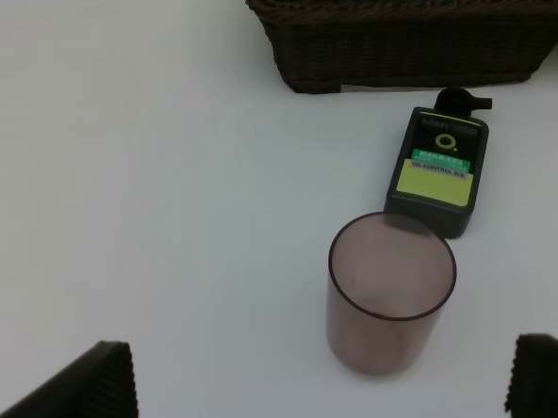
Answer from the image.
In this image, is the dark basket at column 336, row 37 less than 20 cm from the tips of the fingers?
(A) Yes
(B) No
B

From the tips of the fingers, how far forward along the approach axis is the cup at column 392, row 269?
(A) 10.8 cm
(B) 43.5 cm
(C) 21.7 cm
C

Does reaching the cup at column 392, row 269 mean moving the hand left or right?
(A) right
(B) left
A

